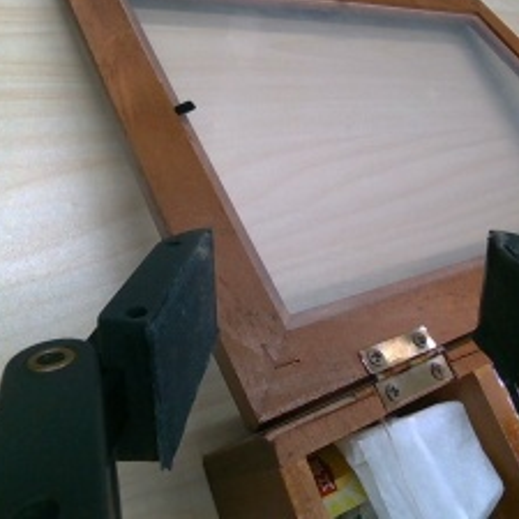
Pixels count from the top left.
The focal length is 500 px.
**Question:** which one is more distant the hinge @ x=404, y=363 or the wooden box
1: the wooden box
2: the hinge
**Answer:** 1

**Question:** Edge to edge, how wide is the hinge @ x=404, y=363?
1: 0.094 metres
2: 0.015 metres
3: 0.028 metres
4: 0.052 metres
**Answer:** 2

**Question:** In three-dimensional space, how far apart are the hinge @ x=404, y=363 and the wooden box @ x=354, y=128?
1: 0.139 metres
2: 0.196 metres
**Answer:** 1

